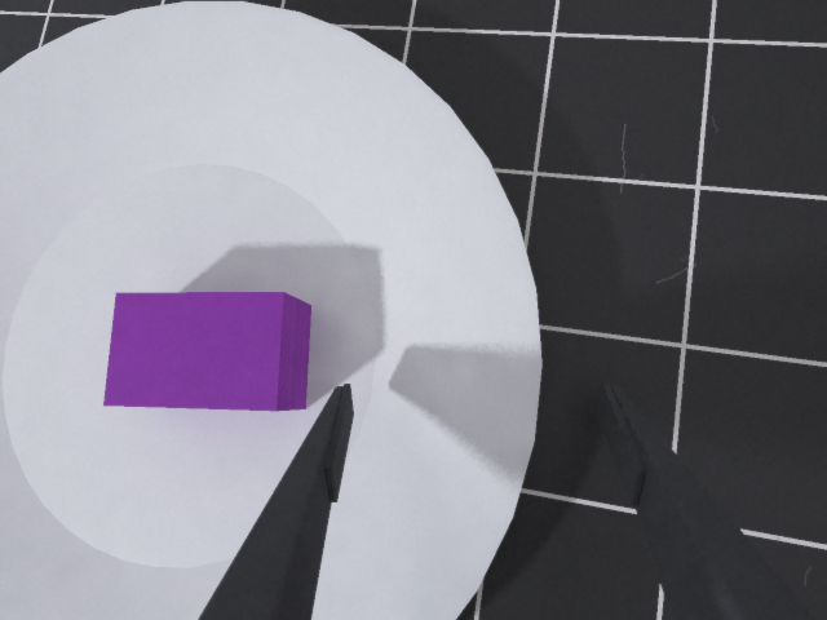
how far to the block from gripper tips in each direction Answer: Left: 3.0 in / up: 0.4 in / forward: 0.2 in
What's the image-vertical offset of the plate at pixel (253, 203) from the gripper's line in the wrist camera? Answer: Up: 1.5 in
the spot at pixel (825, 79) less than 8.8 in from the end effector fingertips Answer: Yes
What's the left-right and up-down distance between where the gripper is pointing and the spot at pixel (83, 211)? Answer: Left: 5.5 in / up: 1.2 in
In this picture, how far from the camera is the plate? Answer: About 7.5 in
